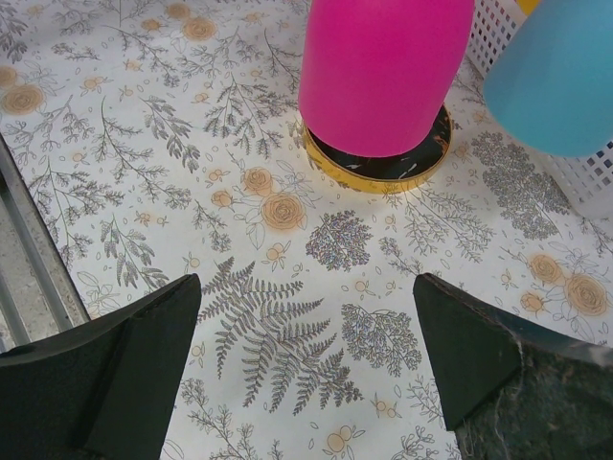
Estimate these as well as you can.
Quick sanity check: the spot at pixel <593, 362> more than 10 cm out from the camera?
nope

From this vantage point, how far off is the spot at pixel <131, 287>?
30.7 cm

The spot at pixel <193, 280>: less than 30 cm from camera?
yep

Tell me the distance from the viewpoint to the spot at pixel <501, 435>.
8.4 cm

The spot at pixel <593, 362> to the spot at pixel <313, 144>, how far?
32.0 cm

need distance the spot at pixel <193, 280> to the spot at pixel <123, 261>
20.7 cm

